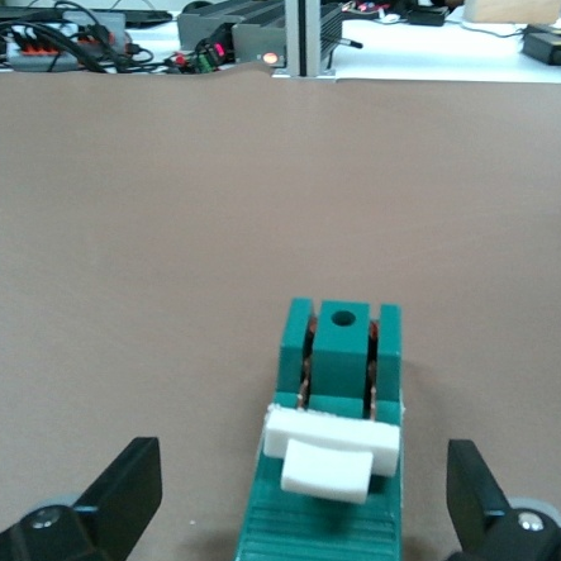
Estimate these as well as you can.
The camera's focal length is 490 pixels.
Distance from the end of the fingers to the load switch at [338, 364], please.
Something like 3.7 cm.
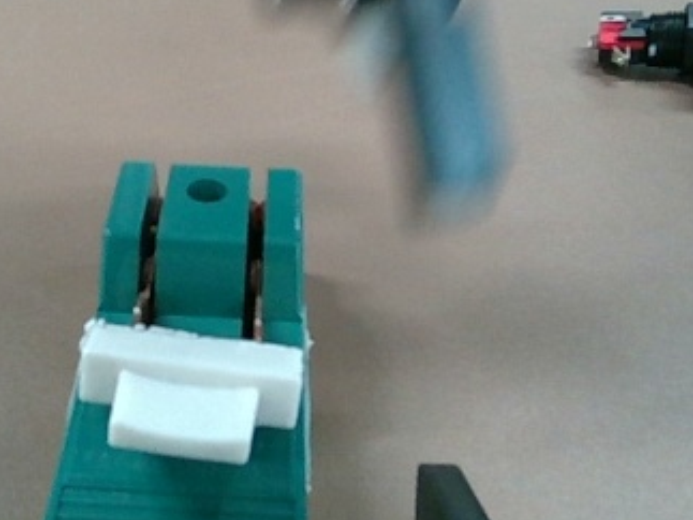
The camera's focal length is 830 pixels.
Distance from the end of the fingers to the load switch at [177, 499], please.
Something like 3.2 cm.
